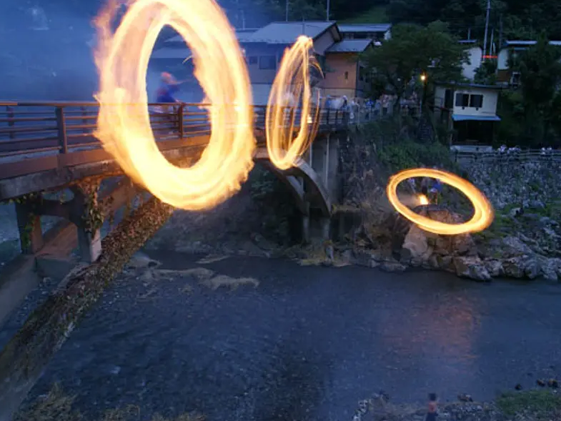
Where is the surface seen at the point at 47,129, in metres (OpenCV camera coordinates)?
(-3.72, -1.31, 8.08)

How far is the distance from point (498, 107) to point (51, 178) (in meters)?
38.4

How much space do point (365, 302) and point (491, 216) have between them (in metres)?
12.0

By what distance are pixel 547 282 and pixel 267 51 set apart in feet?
74.1

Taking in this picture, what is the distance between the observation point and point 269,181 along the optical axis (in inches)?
1076

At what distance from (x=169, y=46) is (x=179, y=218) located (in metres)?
13.8

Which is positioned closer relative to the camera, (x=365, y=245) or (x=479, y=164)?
(x=365, y=245)

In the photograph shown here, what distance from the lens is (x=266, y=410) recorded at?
487 inches

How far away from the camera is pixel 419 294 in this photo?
1947cm

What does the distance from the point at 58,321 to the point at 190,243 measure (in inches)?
668

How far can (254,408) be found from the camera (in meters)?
12.4

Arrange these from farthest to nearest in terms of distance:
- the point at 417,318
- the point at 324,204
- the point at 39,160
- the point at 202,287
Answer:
the point at 324,204 → the point at 202,287 → the point at 417,318 → the point at 39,160

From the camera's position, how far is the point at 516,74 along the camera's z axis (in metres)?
39.6

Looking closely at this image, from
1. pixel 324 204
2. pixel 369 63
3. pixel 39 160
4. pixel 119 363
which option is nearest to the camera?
pixel 39 160

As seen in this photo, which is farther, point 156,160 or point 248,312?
point 248,312

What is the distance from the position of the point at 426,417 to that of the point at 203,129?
9.79 m

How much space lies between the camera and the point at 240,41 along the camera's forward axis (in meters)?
32.6

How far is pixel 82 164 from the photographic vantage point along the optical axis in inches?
340

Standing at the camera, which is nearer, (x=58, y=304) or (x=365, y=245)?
(x=58, y=304)

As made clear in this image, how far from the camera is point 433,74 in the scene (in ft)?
104

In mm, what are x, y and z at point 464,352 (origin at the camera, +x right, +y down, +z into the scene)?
(6008, 4642, 14644)

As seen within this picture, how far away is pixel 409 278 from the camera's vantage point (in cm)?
2135

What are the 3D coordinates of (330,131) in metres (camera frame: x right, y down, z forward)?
(2.61, -4.04, 23.59)
